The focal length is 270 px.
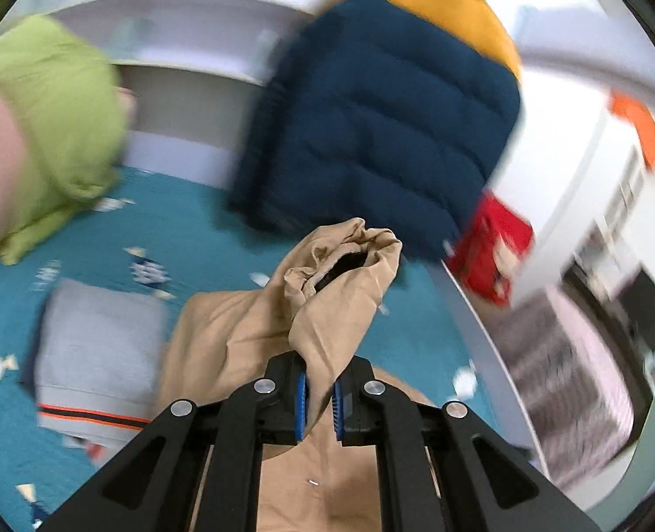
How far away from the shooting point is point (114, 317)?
0.960 feet

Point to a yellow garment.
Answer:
(450, 16)

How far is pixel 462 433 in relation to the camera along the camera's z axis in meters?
0.06

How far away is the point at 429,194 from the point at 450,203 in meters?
0.05

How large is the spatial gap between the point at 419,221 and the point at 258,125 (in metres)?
0.40

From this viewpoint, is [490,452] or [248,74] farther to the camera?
[248,74]

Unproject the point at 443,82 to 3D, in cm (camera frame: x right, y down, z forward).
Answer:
(24.6, -38.3, 42.6)

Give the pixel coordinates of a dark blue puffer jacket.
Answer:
(375, 116)

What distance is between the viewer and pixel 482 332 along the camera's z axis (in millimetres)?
615

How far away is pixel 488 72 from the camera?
1.259 ft

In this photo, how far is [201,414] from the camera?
0.224 ft

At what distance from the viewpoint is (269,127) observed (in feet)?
1.48

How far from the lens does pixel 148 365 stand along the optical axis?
10.94 inches

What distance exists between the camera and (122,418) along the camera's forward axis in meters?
0.21

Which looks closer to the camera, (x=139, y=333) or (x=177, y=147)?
(x=139, y=333)

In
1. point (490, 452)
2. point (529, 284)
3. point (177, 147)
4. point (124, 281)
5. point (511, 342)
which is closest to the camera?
point (490, 452)

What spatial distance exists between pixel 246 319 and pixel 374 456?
1.092 ft

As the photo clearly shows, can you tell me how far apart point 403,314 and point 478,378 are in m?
0.28

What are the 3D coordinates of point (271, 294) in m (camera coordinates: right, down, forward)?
(-0.027, 0.013, 0.126)

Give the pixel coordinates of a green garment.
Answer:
(56,116)
